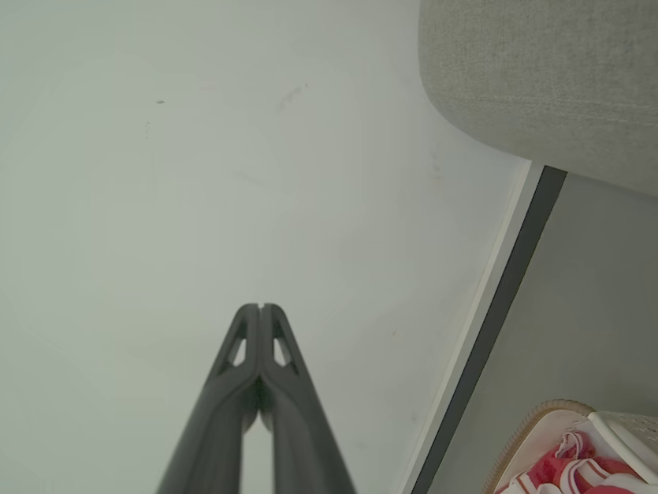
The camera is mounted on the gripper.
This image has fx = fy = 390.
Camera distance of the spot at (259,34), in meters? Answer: The depth is 0.493 meters.
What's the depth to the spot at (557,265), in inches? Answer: About 25.6 inches.
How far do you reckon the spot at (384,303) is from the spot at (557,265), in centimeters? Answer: I get 26.7 centimeters.
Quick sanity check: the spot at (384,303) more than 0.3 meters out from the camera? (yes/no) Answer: yes
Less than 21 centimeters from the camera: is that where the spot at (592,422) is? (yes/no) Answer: no
